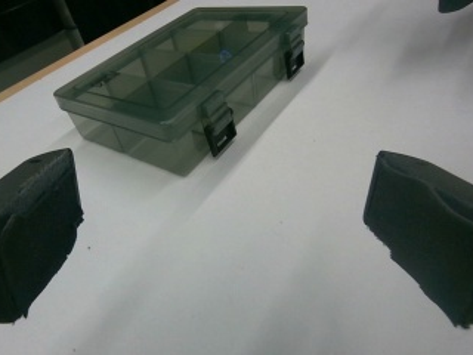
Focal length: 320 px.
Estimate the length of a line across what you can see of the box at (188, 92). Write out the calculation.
Real span ≈ 20.8 cm
Edges: (101, 144), (306, 23)
Span in the image = √((306 - 101)² + (144 - 23)²) = 238 px
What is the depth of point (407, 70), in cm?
26.5
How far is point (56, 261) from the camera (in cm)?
8.2
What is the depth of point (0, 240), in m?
0.063
